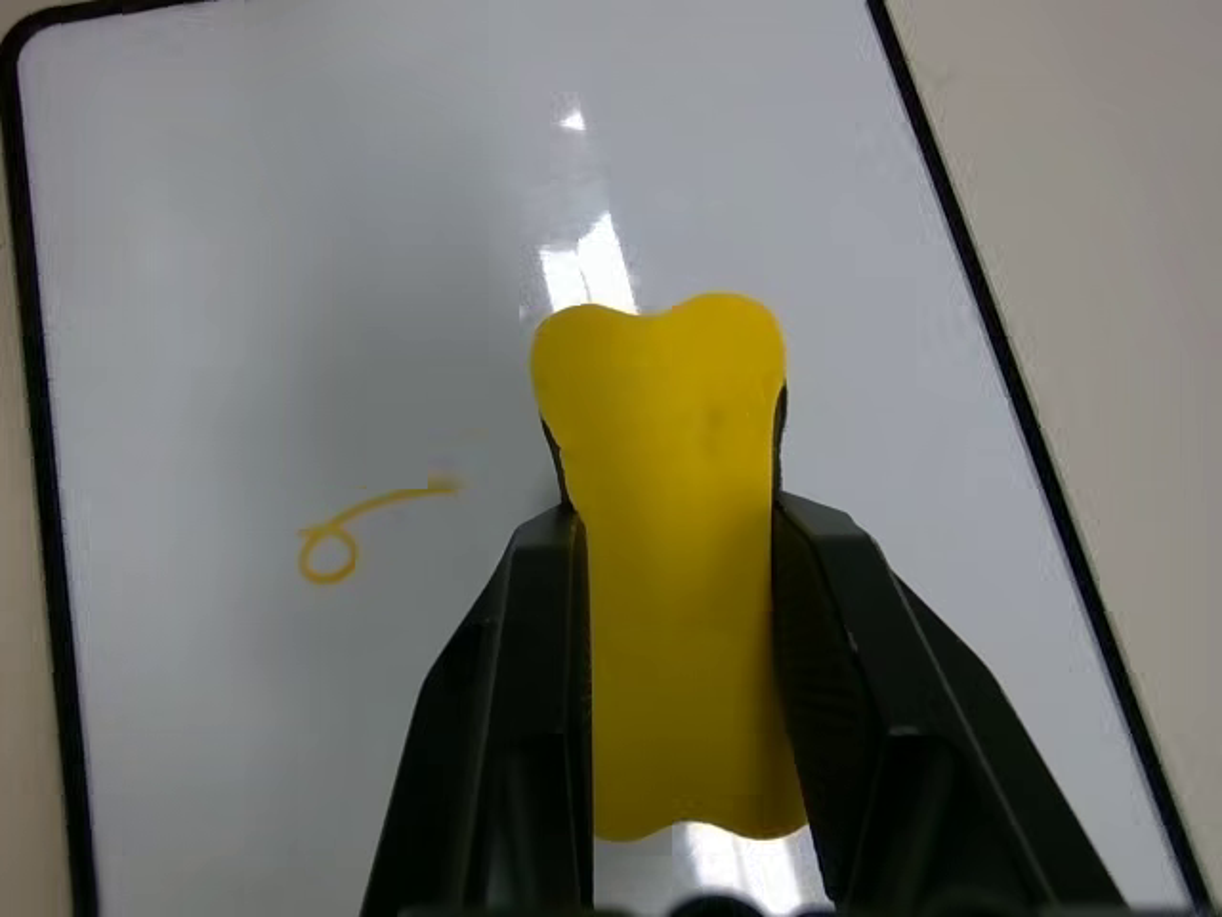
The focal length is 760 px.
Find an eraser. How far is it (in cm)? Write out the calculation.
Pixel: (680, 554)
Edge pixels: (656, 314), (679, 822)
Size in the image = √((679 - 656)² + (822 - 314)²) = 509 px
Physical size ≈ 6.3 cm
Distance = focal length × physical size / size in the image = 760 × 6.3 / 509 = 9.4 cm
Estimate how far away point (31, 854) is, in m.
0.133
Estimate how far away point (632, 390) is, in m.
0.097
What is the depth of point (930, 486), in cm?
15.5
